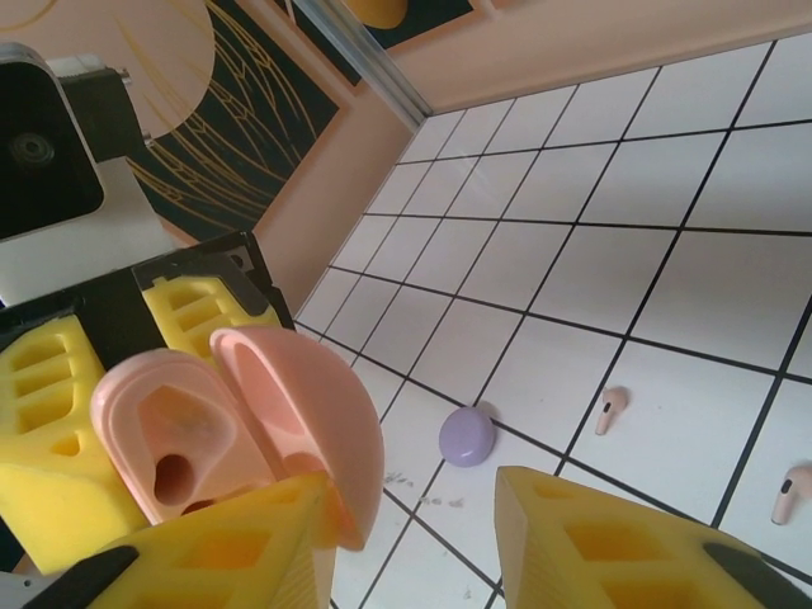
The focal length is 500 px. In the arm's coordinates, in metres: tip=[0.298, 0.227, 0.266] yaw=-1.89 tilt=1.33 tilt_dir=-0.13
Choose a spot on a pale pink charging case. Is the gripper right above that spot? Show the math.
Pale pink charging case: at (193, 437)
Spot straight below the gripper: below the image
Error right in the image ≈ -0.021 m
Error up in the image ≈ 0.004 m
Image right, in the arm's axes = (cos(yaw), sin(yaw)) = (cos(-1.89), sin(-1.89)) = (-0.314, -0.949)
Image up, in the arm's axes = (-sin(yaw), cos(yaw)) = (0.949, -0.314)
Move = error right · image right + error up · image up = -0.021 · (-0.314, -0.949) + 0.004 · (0.949, -0.314) = (0.010, 0.019) m
New position = tip + move = (0.298, 0.227) + (0.010, 0.019) = (0.308, 0.246) m
Distance to move = √(0.010² + 0.019²) = 0.021 m
Lined up (within 0.02 m)? 0.021 ≥ 0.02, so no
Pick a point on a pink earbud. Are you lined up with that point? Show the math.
Pink earbud: at (796, 485)
Spot straight below the gripper: below the image
Error right in the image ≈ 0.055 m
Error up in the image ≈ 0.078 m
Image right, in the arm's axes = (cos(yaw), sin(yaw)) = (cos(-1.89), sin(-1.89)) = (-0.314, -0.949)
Image up, in the arm's axes = (-sin(yaw), cos(yaw)) = (0.949, -0.314)
Move = error right · image right + error up · image up = 0.055 · (-0.314, -0.949) + 0.078 · (0.949, -0.314) = (0.057, -0.077) m
New position = tip + move = (0.298, 0.227) + (0.057, -0.077) = (0.355, 0.150) m
Distance to move = √(0.057² + (-0.077)²) = 0.096 m
Lined up (within 0.02 m)? 0.096 ≥ 0.02, so no
